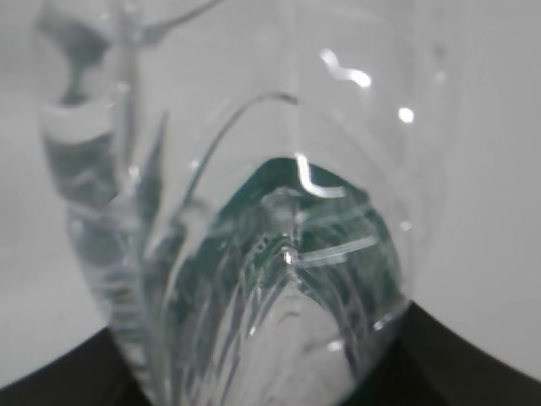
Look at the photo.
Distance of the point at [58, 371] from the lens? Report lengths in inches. 2.6
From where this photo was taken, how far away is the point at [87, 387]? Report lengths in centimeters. 6.2
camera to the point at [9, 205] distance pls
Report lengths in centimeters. 20.5
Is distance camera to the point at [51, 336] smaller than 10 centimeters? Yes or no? no
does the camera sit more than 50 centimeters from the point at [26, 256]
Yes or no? no
